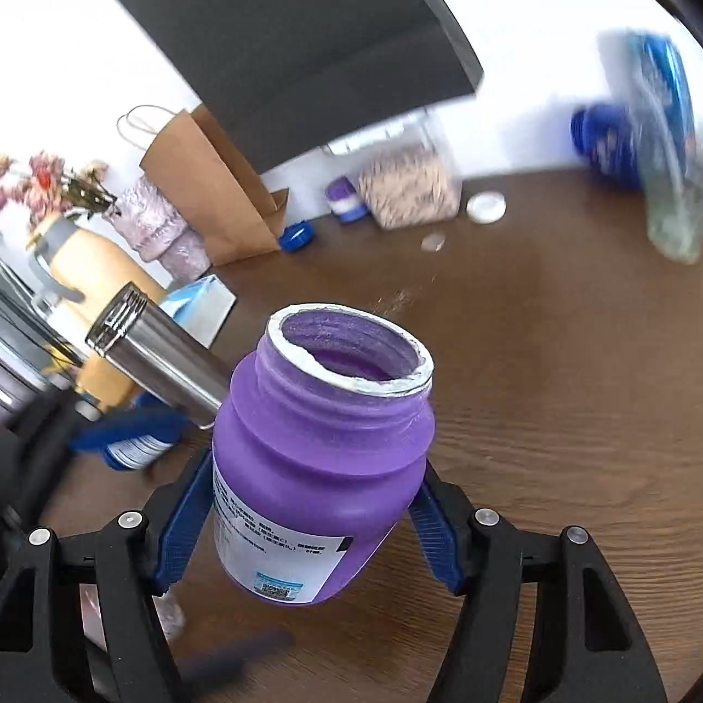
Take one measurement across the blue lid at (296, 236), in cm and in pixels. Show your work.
Physical size: about 5.2 cm
Opposite edges: (278, 245), (313, 228)
Size in pixels = sqrt((313 - 278)^2 + (245 - 228)^2) = 39 px
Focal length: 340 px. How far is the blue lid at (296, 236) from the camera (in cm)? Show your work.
Depth = focal length * physical size / size in pixels = 340 * 5.2 / 39 = 45.3 cm
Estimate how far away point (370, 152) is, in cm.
26.5
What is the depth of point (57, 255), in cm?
40.4
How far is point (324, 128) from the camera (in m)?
0.244
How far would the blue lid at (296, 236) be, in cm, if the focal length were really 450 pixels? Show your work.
Depth = focal length * physical size / size in pixels = 450 * 5.2 / 39 = 60.0 cm
